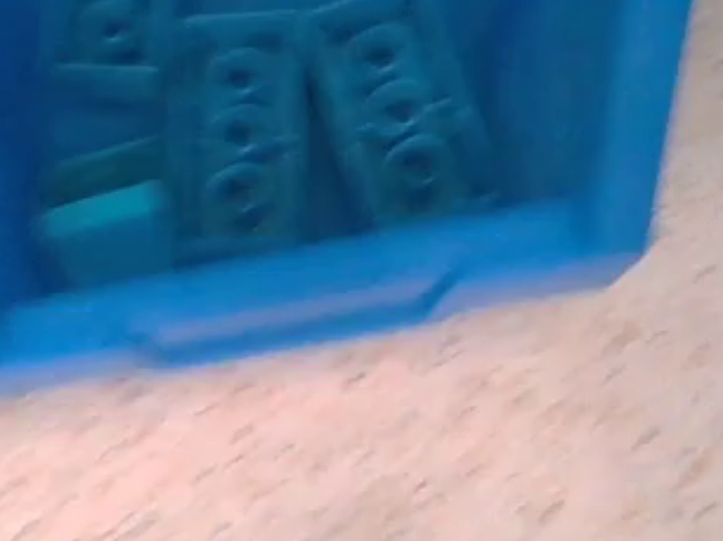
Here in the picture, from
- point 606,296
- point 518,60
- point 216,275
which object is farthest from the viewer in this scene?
point 606,296

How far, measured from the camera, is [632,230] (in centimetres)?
19.8

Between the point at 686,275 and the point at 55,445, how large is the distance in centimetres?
17.5

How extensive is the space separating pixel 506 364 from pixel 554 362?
12 mm

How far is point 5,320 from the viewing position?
194 mm

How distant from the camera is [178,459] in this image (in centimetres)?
24.4

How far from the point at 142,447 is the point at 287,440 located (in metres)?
0.040

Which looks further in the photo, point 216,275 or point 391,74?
point 391,74

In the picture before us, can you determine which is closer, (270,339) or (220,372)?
(270,339)

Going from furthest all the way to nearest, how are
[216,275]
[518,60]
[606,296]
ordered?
[606,296] > [518,60] > [216,275]

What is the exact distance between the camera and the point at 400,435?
24.7 centimetres

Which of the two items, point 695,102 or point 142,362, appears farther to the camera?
point 695,102

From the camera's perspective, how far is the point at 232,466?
244 mm

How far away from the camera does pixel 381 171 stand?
0.243m

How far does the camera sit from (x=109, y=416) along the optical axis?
247 mm

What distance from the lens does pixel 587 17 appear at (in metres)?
0.191

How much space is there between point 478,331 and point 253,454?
2.69 inches

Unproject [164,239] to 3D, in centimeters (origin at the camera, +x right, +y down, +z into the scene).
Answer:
(-5.0, -0.8, 23.1)

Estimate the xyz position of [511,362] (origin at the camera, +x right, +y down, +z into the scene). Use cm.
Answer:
(3.9, 2.5, 25.2)

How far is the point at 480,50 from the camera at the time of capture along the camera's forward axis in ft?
0.837

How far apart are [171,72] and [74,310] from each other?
0.284 feet

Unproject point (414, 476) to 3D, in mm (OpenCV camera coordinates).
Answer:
(13, 54, 244)
